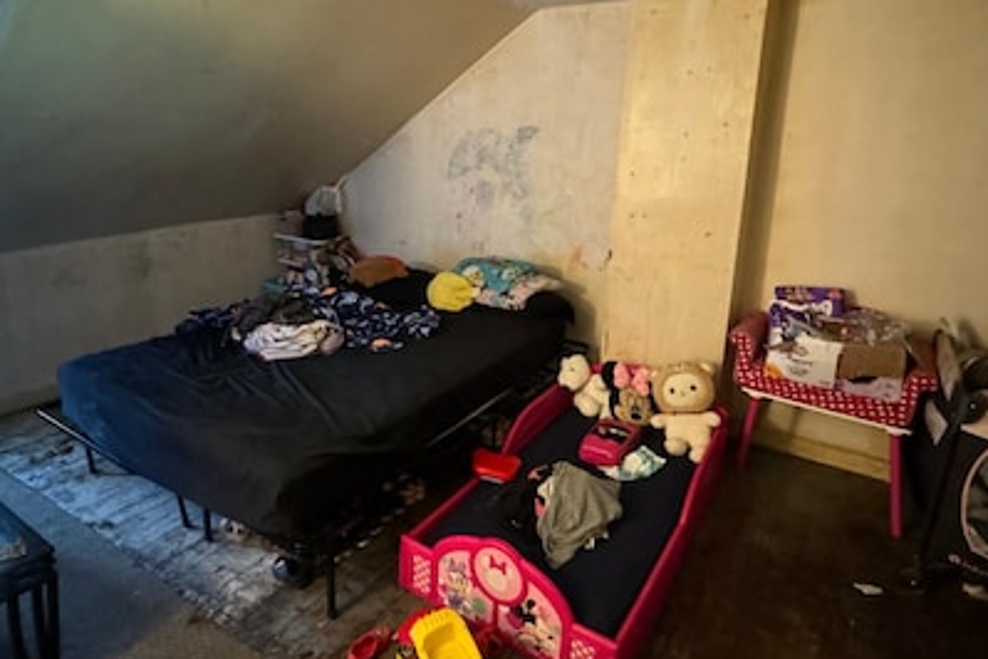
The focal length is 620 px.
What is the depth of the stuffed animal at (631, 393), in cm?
281.2
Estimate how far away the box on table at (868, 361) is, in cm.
234.2
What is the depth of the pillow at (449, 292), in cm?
342.6
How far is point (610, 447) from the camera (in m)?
2.515
